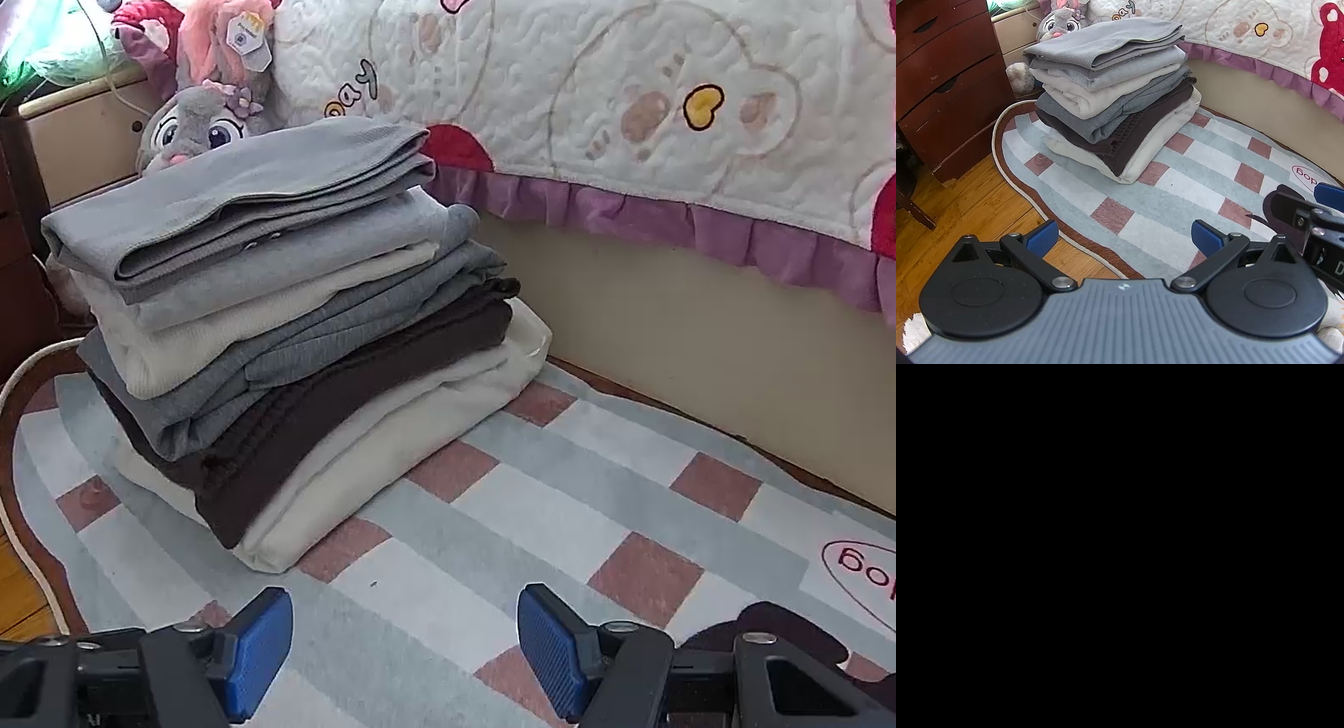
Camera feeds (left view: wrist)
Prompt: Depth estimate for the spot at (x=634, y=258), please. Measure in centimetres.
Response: 59.2 centimetres.

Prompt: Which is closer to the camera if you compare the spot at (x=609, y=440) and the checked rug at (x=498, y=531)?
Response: The checked rug at (x=498, y=531).

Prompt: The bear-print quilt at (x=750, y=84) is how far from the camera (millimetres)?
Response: 438 millimetres.

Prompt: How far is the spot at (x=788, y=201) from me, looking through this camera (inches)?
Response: 17.8 inches.

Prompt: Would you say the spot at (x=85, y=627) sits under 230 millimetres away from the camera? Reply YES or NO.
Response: NO.

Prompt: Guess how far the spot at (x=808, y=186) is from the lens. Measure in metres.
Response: 0.436 metres.

